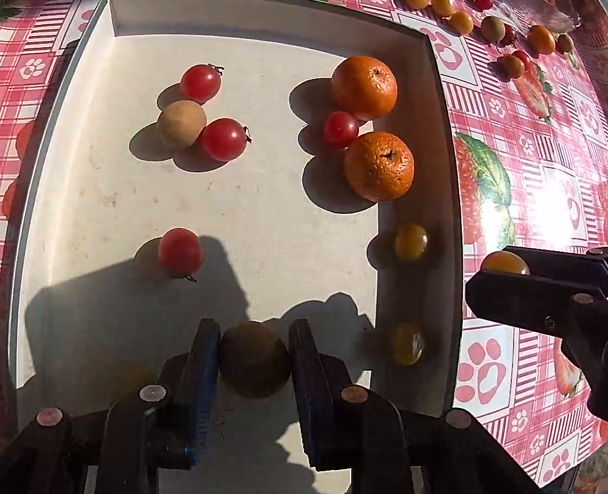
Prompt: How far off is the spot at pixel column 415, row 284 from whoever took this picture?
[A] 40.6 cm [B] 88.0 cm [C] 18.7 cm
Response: C

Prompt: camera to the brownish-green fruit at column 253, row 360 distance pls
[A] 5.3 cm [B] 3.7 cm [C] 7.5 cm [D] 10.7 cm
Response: D

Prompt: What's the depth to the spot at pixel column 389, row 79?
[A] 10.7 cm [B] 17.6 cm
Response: B

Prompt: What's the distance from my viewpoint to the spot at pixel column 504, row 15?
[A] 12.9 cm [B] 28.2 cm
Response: B

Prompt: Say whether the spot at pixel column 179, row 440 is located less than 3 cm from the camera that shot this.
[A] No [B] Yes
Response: A

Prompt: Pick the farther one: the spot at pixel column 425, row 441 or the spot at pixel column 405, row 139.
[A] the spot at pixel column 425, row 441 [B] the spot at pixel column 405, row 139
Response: B

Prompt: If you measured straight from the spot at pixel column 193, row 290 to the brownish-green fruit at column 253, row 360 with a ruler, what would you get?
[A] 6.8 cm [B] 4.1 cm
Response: A

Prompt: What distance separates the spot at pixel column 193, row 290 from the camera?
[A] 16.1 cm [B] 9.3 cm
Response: A

